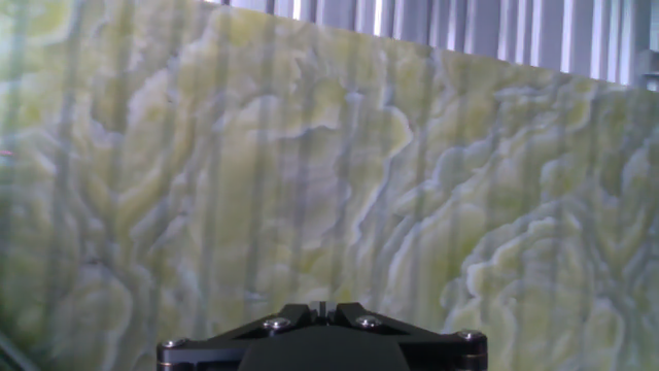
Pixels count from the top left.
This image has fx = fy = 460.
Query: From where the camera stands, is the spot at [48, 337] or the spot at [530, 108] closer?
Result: The spot at [48, 337]
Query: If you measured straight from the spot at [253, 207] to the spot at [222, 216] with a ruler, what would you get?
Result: 2.8 centimetres
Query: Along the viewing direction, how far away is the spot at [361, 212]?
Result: 44.6 centimetres
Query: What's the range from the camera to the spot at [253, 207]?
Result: 42.1 centimetres
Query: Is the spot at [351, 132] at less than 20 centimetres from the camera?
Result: No
